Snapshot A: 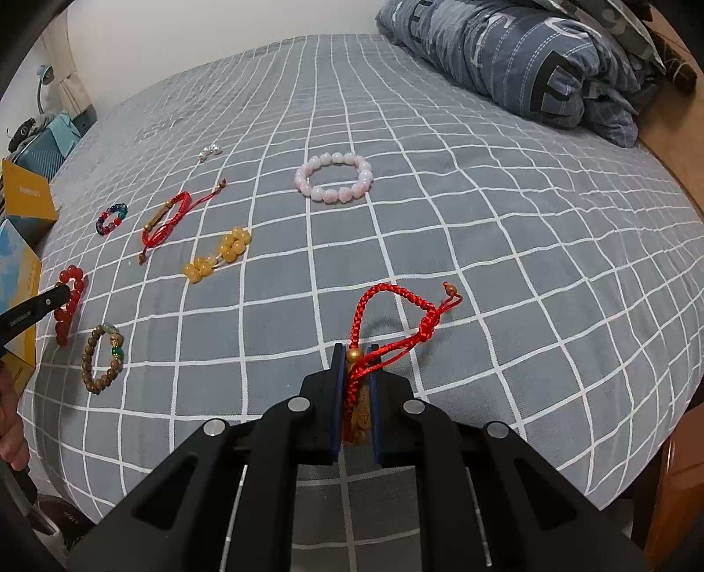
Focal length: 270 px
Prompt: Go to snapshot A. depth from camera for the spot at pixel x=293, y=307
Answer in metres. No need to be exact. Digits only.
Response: 0.16

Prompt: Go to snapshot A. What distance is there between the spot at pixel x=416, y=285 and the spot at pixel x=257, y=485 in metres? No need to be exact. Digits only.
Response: 0.14

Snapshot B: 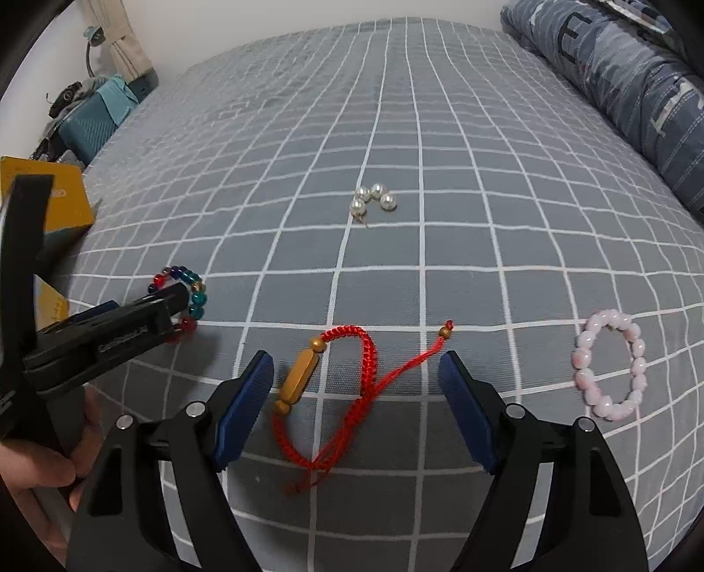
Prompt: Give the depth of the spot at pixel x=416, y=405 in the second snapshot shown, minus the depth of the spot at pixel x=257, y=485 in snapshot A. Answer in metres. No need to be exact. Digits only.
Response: 0.08

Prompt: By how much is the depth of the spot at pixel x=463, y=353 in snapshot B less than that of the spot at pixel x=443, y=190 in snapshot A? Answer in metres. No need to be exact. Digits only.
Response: 0.09

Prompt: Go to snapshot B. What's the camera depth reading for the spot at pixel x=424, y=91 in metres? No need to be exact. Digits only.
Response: 0.33

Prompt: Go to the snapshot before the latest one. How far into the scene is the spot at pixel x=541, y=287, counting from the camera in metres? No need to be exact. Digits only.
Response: 0.16

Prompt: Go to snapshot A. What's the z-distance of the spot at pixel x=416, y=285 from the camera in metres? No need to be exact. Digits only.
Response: 0.17

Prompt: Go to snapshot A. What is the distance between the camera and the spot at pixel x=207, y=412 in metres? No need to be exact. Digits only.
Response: 0.12

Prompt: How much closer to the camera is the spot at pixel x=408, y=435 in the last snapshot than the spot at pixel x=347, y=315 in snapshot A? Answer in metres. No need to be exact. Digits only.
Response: 0.05

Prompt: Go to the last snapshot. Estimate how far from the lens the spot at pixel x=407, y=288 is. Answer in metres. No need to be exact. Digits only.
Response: 0.15

